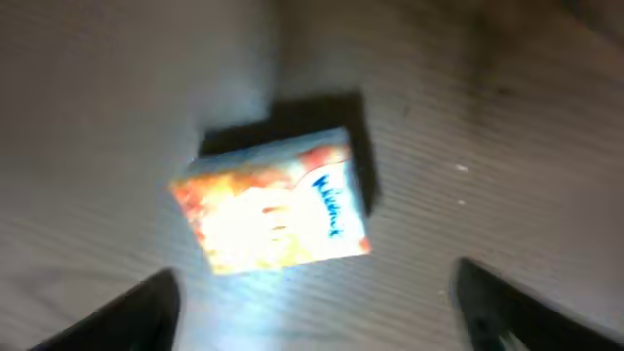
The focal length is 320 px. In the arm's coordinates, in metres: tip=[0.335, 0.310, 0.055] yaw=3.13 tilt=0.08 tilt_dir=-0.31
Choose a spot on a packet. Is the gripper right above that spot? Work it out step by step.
Packet: at (269, 199)
Spot straight below the gripper: (316, 223)
Offset right in the image ≈ -0.019 m
Offset up in the image ≈ 0.010 m
Image right, in the arm's axes = (cos(yaw), sin(yaw)) = (cos(3.13), sin(3.13)) = (-1.000, 0.012)
Image up, in the arm's axes = (-sin(yaw), cos(yaw)) = (-0.012, -1.000)
Move = offset right · image right + offset up · image up = -0.019 · (-1.000, 0.012) + 0.010 · (-0.012, -1.000) = (0.019, -0.010) m
Goal = tip + move = (0.335, 0.310) + (0.019, -0.010) = (0.354, 0.300) m
Distance to move = √(0.019² + (-0.010)²) = 0.021 m
Lined up (within 0.02 m)? 0.021 ≥ 0.02, so no
